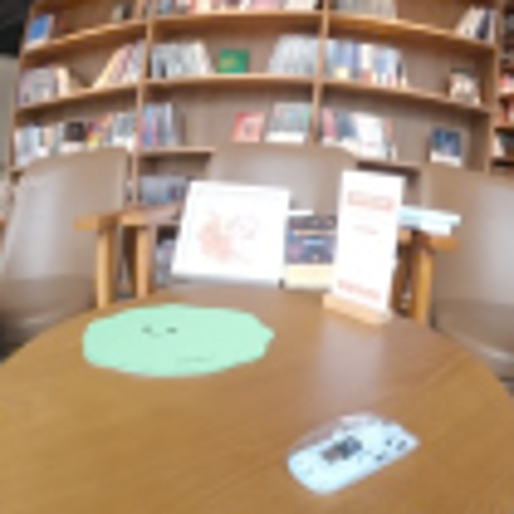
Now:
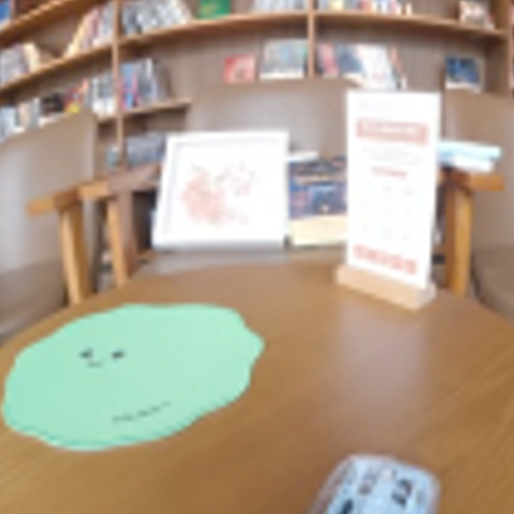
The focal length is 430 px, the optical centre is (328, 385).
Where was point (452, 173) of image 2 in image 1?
[418, 235]
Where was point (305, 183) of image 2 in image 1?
[301, 235]
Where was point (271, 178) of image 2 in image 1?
[273, 229]
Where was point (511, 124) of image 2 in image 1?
[478, 196]
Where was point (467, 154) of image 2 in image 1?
[432, 220]
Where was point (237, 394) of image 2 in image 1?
[257, 357]
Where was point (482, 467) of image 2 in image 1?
[409, 401]
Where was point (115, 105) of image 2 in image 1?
[133, 143]
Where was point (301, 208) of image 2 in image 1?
[295, 256]
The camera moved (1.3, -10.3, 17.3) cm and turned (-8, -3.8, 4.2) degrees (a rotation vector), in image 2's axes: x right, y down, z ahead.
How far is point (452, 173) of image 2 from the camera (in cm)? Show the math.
In image 1: (418, 235)
Lens distortion: too large to triangulate
Depth ~ 64.2 cm
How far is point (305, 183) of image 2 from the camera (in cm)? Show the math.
In image 1: (301, 235)
Lens distortion: too large to triangulate
Depth ~ 89.0 cm
